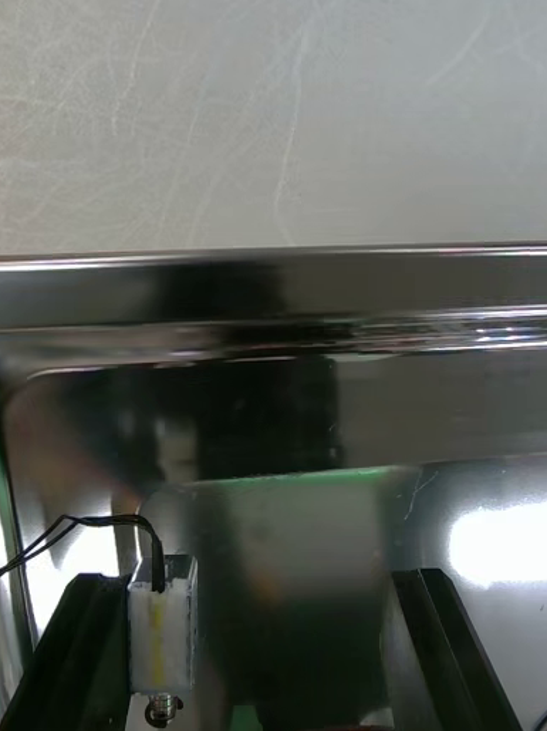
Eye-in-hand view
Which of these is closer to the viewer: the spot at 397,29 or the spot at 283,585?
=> the spot at 397,29
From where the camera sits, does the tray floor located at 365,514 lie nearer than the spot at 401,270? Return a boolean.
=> false
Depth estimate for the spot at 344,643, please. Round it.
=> about 0.16 metres
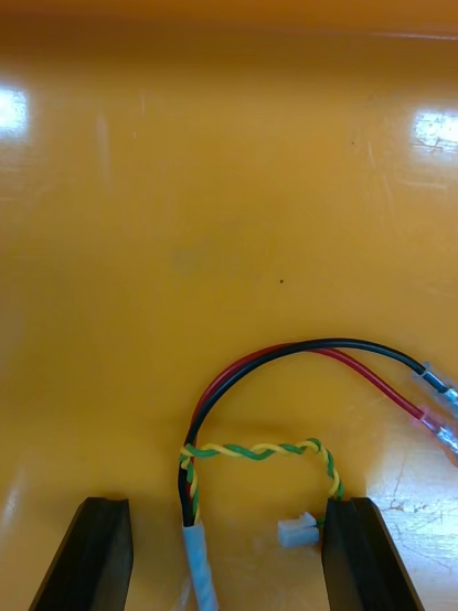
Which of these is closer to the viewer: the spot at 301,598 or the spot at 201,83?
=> the spot at 201,83
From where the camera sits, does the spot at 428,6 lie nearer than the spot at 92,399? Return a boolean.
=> true
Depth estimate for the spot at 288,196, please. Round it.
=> about 0.09 metres
